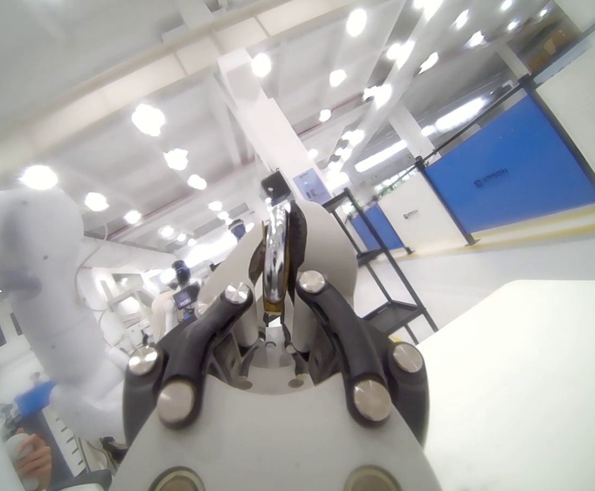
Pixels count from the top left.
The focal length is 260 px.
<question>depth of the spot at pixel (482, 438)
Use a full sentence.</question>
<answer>The depth of the spot at pixel (482, 438) is 0.32 meters.</answer>
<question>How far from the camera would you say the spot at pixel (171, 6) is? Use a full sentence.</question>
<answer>By my estimate, the spot at pixel (171, 6) is 2.59 meters from the camera.</answer>
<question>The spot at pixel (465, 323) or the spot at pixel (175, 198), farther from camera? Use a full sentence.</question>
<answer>Seen from the camera, of the spot at pixel (465, 323) and the spot at pixel (175, 198) the further one is the spot at pixel (175, 198).</answer>
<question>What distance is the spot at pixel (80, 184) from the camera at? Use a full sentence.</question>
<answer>The distance from the camera to the spot at pixel (80, 184) is 3.78 meters.</answer>
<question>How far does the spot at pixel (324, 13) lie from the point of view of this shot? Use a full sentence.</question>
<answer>The range from the camera to the spot at pixel (324, 13) is 3.02 meters.</answer>
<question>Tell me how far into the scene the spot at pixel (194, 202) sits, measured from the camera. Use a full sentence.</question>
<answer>In camera coordinates, the spot at pixel (194, 202) has a depth of 5.91 meters.</answer>
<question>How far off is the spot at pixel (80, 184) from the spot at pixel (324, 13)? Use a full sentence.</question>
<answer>As the crow flies, the spot at pixel (324, 13) to the spot at pixel (80, 184) is 4.37 meters.</answer>
